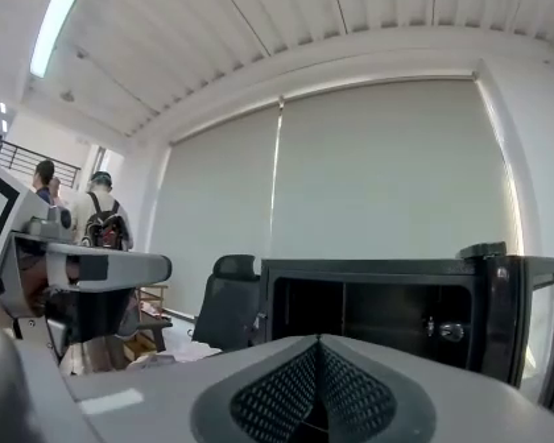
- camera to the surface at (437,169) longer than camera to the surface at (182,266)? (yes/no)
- no
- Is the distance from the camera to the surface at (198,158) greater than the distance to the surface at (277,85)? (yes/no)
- yes
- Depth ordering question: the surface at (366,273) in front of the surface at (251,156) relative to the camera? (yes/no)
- yes
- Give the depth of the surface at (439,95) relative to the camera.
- About 1.06 metres from the camera.
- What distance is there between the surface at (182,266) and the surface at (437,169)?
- That's roughly 2.32 metres.
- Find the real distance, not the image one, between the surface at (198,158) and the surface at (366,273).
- Approximately 2.30 metres.
